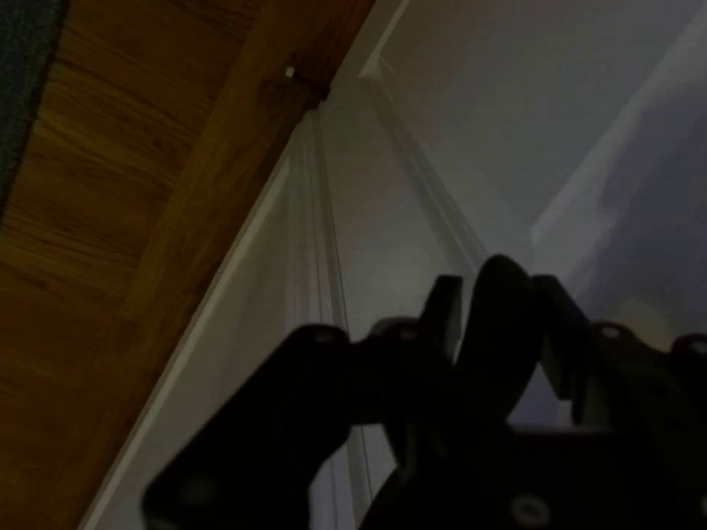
How much further away from here is the spot at pixel (x=257, y=99) than the spot at pixel (x=407, y=330)? Measure in centimeters. Answer in a sentence.
=> Subtracting the depth of the spot at pixel (x=407, y=330) from that of the spot at pixel (x=257, y=99) gives 85 cm.
how far away is the point @ (x=500, y=317) from the camera in this shot
Measure in centimeters. Answer in a sentence.
=> Seen from the camera, the point @ (x=500, y=317) lies at a depth of 15 cm.
Is the spot at pixel (x=456, y=252) located more distant from the camera compared to the spot at pixel (x=410, y=54)? True or false?
=> False
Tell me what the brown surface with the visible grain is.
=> It is a wooden floor.
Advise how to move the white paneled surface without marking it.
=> Push it slowly and gently, keeping the hard parts of the gripper from scraping the paint.
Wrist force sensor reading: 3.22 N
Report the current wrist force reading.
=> 3.22 N
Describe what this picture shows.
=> A dim, tilted view past a dark gripper shows a white paneled door or similar surface beside a wooden floor, with a bit of dark carpet or mat in the corner.
Would you say the spot at pixel (x=110, y=265) lies more than 74 cm from where the camera is? True or false?
=> True
